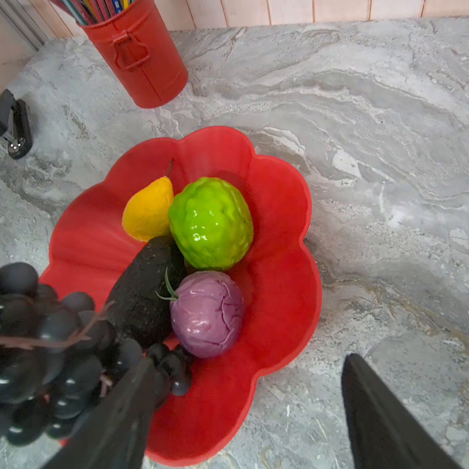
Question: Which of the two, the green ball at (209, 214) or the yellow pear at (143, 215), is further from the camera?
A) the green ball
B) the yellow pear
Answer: B

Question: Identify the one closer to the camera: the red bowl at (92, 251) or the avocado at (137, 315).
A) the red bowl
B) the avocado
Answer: B

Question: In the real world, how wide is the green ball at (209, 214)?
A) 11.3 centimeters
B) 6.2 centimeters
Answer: B

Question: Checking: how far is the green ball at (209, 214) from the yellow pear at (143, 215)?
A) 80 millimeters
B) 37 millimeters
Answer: A

